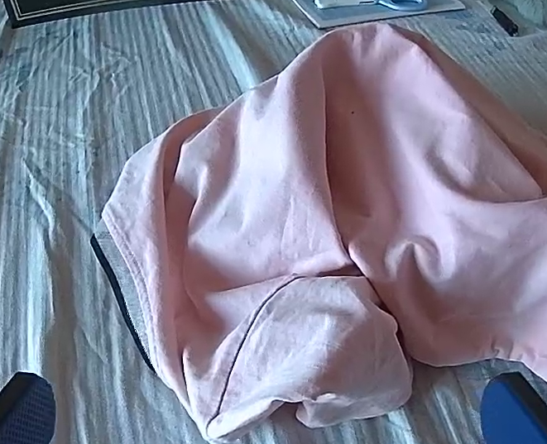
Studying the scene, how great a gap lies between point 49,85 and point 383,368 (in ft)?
1.341

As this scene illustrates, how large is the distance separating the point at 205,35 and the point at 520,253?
1.241ft

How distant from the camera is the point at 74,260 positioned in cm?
32.9

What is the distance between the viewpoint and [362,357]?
0.216 metres

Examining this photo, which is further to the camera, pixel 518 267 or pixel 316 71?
pixel 316 71

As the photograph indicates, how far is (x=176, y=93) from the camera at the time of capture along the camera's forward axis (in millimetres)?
436

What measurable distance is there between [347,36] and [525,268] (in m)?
0.179

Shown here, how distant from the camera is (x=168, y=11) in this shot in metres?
0.530

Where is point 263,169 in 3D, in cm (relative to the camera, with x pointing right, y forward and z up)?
(-0.6, 29.1, 3.0)

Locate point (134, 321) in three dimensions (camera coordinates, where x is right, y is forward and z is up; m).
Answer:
(-0.085, 0.299, -0.060)

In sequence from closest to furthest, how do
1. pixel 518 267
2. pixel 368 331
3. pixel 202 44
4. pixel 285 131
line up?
pixel 368 331, pixel 518 267, pixel 285 131, pixel 202 44

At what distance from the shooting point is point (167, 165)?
33.1 cm

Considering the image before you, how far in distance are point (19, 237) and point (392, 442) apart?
11.34 inches

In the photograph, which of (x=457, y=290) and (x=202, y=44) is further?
(x=202, y=44)

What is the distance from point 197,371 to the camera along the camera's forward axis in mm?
255

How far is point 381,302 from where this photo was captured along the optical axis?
10.43 inches

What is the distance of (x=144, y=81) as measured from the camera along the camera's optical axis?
0.450 meters

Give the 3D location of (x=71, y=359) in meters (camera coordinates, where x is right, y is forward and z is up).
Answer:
(-0.122, 0.285, -0.083)

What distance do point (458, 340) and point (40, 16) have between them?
559 millimetres

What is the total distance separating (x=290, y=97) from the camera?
291 millimetres

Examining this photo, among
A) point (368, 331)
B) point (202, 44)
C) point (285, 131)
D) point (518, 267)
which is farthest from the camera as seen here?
point (202, 44)

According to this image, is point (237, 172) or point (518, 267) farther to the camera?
point (237, 172)

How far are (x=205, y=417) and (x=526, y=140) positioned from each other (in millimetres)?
271
